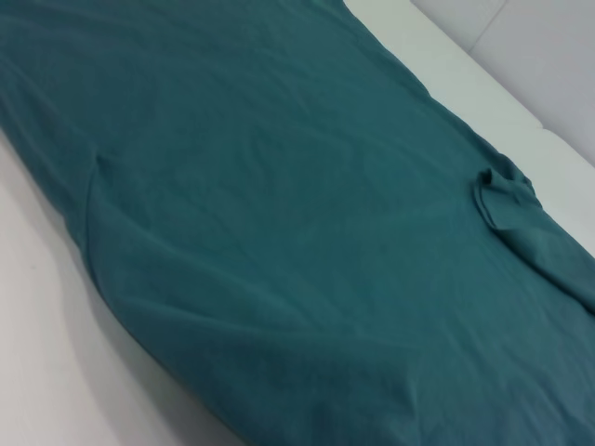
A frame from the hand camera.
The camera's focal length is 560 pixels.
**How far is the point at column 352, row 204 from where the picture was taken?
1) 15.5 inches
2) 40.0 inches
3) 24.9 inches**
1) 15.5 inches

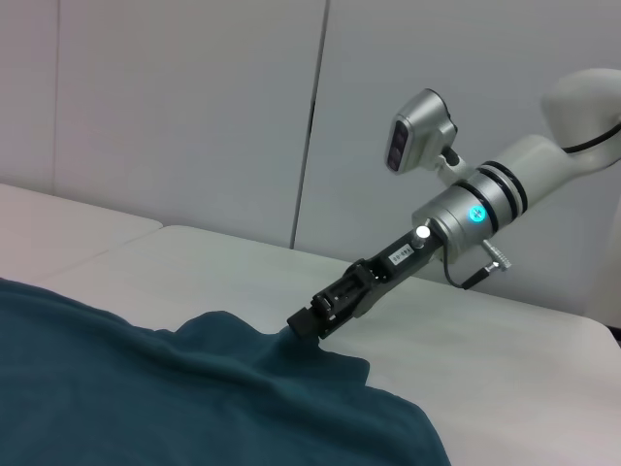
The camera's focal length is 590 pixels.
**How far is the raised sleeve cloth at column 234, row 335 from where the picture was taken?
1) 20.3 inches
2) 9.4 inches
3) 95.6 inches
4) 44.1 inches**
1) 20.3 inches

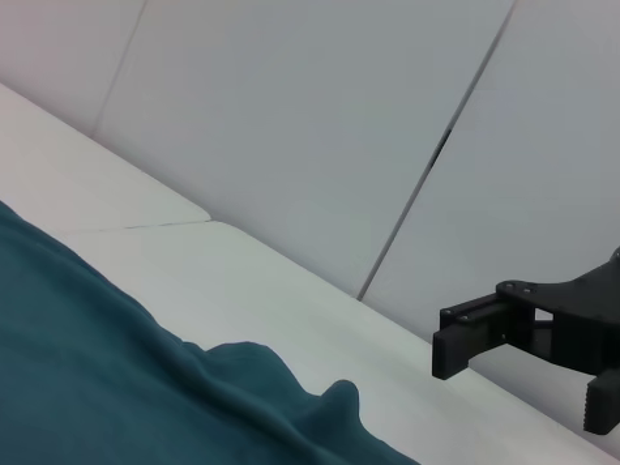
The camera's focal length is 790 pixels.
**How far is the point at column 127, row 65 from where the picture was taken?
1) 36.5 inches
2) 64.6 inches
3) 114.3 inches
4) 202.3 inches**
1) 36.5 inches

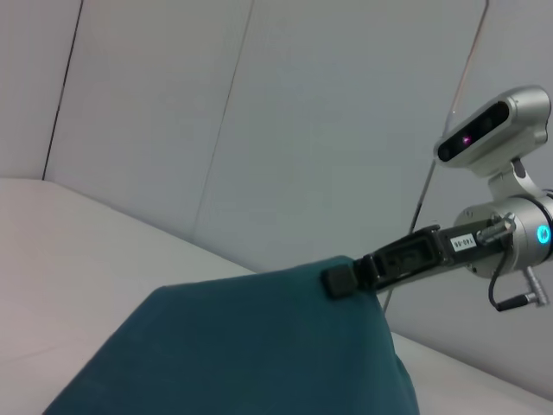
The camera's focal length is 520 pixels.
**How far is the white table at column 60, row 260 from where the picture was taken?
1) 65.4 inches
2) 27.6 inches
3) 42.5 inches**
2) 27.6 inches

